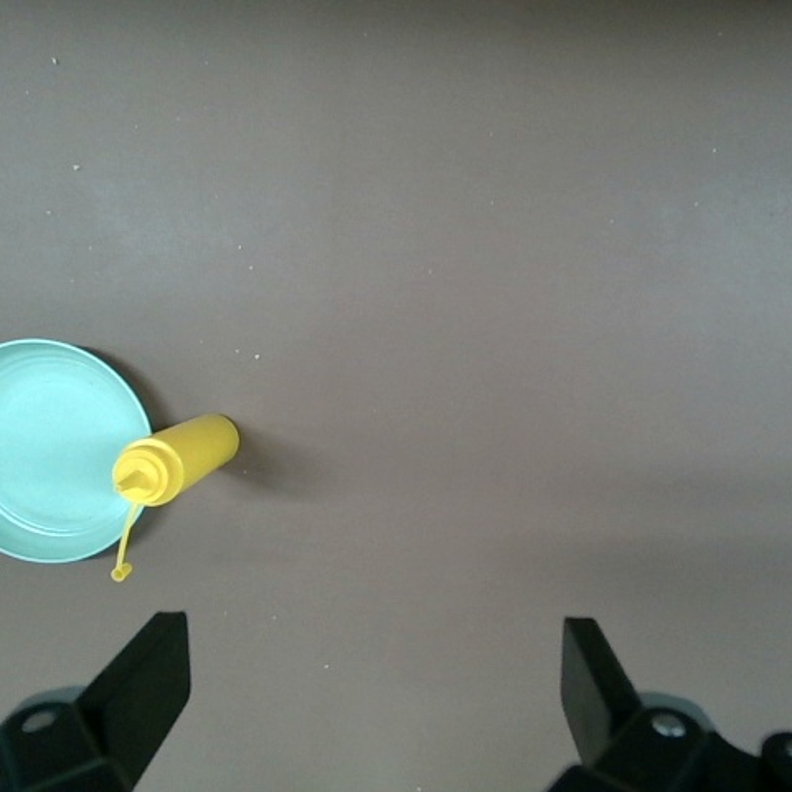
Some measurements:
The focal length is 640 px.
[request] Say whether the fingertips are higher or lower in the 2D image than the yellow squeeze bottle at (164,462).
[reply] Lower
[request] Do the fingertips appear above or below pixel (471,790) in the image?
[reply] Above
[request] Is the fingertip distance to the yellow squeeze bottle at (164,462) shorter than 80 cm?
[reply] Yes
